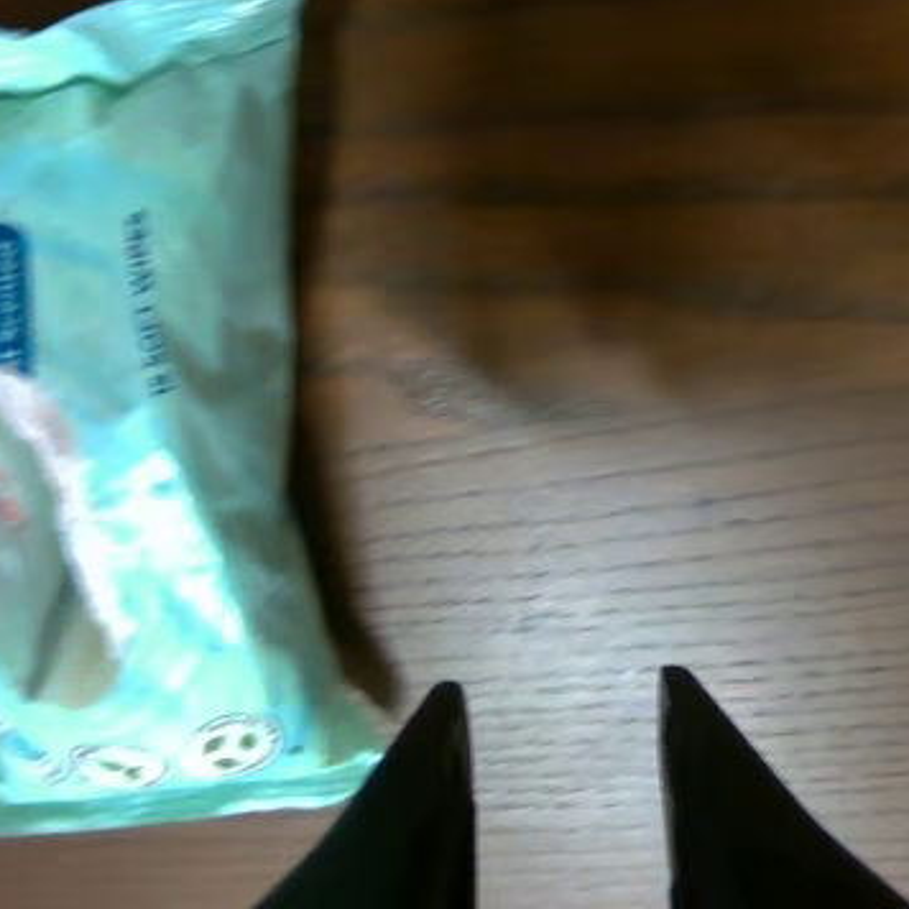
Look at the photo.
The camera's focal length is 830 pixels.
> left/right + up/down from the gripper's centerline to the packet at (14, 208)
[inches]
Left 3.0 inches, up 2.1 inches.
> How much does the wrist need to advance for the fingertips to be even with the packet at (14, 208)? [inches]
Roughly 1.9 inches.
